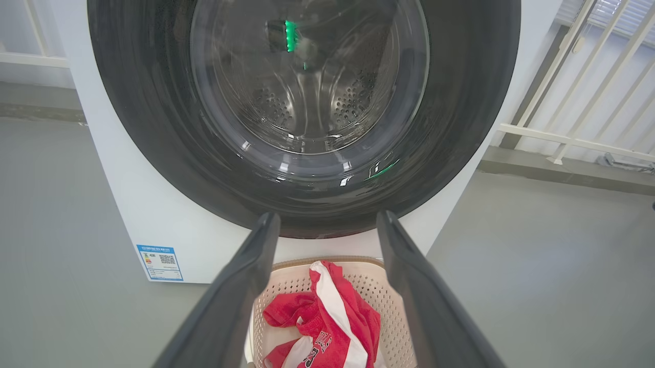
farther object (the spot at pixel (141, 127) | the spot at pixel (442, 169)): the spot at pixel (442, 169)
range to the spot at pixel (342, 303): 39.2 cm
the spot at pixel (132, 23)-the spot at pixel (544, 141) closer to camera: the spot at pixel (132, 23)
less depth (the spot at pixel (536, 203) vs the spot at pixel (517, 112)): the spot at pixel (536, 203)
